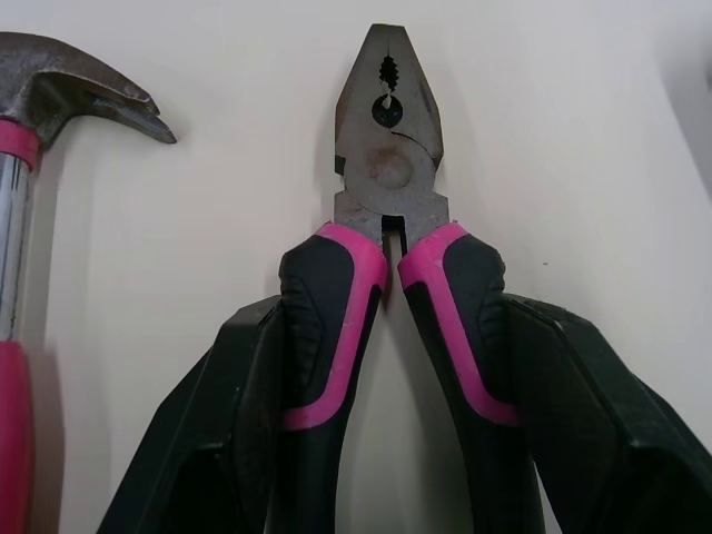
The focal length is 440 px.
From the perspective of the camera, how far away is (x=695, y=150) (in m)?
0.122

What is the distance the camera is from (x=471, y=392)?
0.084 metres

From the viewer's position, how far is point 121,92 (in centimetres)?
10.8

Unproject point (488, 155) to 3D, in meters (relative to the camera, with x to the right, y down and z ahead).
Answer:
(0.036, -0.031, 0.119)

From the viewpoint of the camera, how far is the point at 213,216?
11.1cm

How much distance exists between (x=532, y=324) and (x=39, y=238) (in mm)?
113

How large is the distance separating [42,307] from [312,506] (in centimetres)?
7.6

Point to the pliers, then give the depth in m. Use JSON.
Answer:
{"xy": [389, 167], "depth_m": 0.101}

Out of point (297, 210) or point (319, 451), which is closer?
point (319, 451)

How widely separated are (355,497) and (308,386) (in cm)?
2.7

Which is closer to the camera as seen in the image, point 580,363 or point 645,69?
point 580,363

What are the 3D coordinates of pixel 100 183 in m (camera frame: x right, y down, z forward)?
(-0.067, -0.022, 0.114)

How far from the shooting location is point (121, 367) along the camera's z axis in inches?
3.88

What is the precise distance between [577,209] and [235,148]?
9.3cm

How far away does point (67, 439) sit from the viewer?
0.304ft

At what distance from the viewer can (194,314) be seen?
0.101m

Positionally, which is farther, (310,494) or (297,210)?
(297,210)

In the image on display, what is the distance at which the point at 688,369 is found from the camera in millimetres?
102
